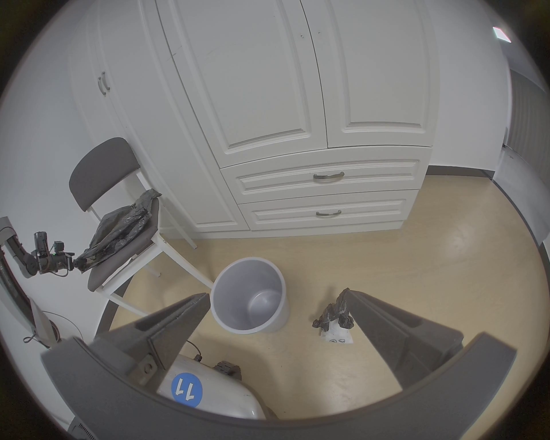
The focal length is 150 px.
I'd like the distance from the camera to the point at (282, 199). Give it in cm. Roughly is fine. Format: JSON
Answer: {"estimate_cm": 61}
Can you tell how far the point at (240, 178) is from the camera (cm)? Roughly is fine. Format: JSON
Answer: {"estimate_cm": 56}
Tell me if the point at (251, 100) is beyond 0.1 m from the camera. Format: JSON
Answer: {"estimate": true}
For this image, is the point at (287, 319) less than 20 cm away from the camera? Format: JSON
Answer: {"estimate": false}
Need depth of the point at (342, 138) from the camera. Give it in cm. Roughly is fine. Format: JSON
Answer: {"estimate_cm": 40}
